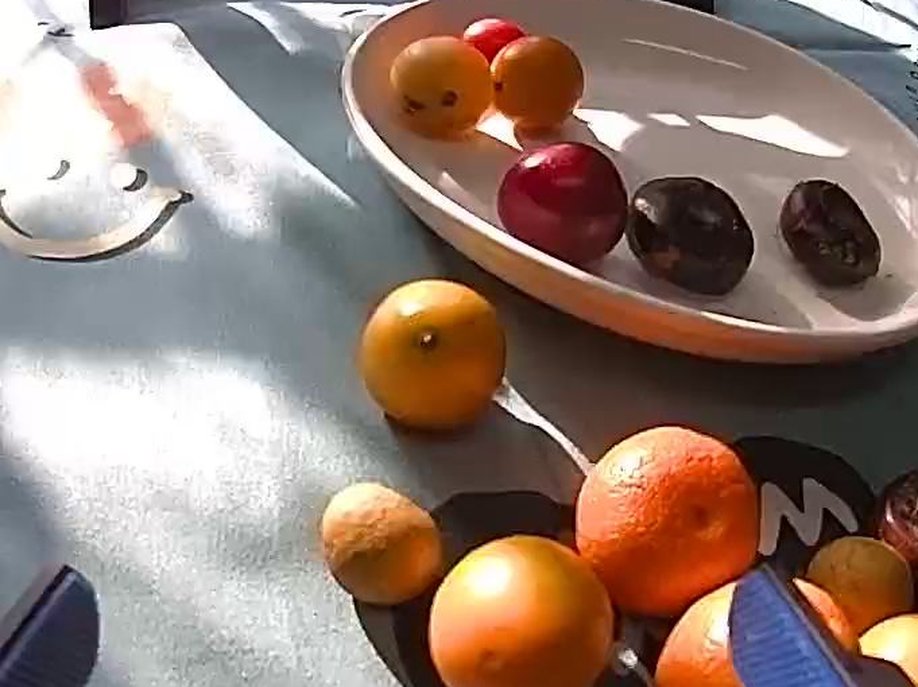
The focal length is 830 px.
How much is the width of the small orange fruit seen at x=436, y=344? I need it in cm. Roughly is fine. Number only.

4

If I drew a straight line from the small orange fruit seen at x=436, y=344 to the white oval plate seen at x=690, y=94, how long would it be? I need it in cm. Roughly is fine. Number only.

25

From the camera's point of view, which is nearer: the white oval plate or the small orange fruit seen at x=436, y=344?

small orange fruit

